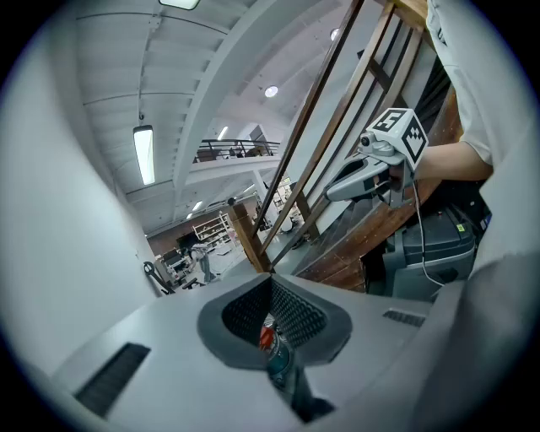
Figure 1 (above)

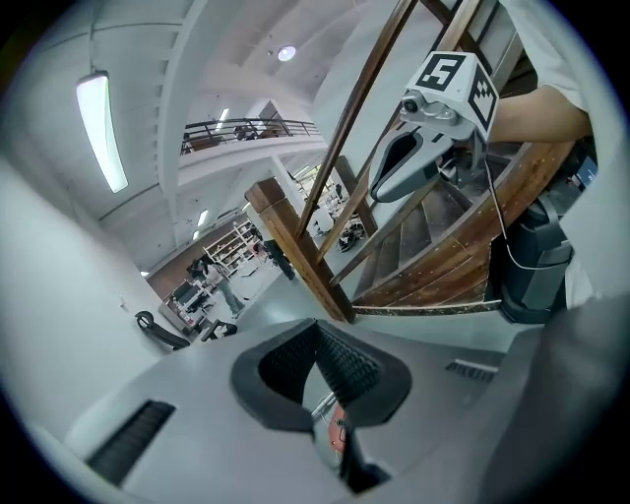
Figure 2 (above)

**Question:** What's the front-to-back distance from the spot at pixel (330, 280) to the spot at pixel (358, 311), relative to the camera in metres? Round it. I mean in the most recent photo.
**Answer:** Roughly 0.2 m.

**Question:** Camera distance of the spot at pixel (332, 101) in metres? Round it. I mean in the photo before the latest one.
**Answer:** Estimated at 1.4 m.

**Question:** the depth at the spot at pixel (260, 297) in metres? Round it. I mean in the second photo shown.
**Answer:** Roughly 2.7 m.

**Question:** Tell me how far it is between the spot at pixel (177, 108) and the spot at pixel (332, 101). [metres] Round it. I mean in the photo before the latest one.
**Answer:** Roughly 2.1 m in a straight line.

